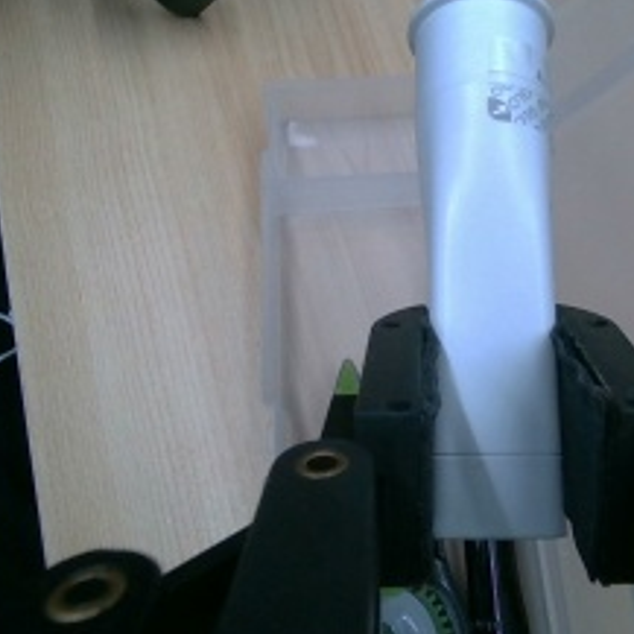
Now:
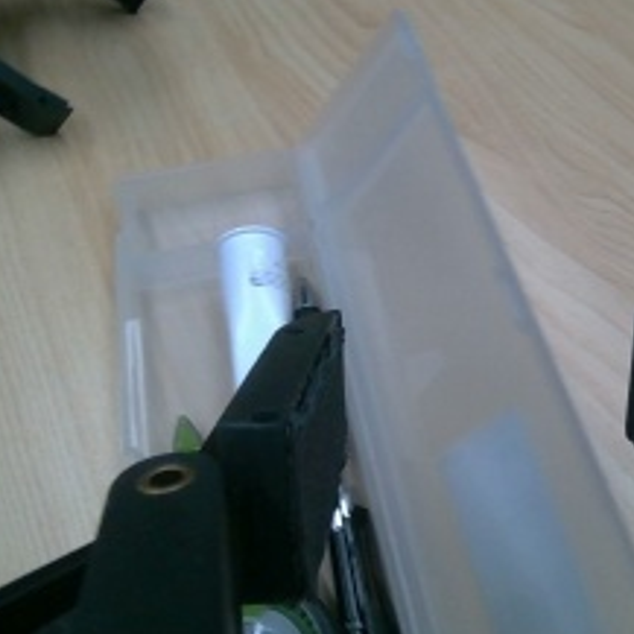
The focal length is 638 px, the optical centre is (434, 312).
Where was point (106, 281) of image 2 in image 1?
[247, 195]
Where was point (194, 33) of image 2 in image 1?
out of view
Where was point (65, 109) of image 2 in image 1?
out of view
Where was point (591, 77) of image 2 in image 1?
out of view
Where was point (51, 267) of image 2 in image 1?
[190, 170]
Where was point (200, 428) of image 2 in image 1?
[335, 376]
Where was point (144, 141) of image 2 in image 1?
[295, 37]
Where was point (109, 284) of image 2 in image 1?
[249, 199]
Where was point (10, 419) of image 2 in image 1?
[143, 332]
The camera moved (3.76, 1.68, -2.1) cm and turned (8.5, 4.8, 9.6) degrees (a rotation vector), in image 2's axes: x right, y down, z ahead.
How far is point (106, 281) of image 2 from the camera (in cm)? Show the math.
Match in image 1: (247, 195)
Lens distortion: small
With the camera's turn undone = (247, 195) rotated by (-8.5, -4.8, -9.6) degrees = (181, 326)
Shift in x = 181 - 106 = 75 px
Pixels from centre = 181 - 434 = -253 px
Depth = (focal length · move right - pixels from centre · move ahead) / shift = (638 · 3.76 - (-253) · (-2.1)) / 75 = (2398.88 - 531.3) / 75 = 1867.58 / 75 = 24.9 cm
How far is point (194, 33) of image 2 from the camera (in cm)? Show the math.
Match in image 1: out of view, so can't triangulate
Estimated depth ≈ 32.6 cm
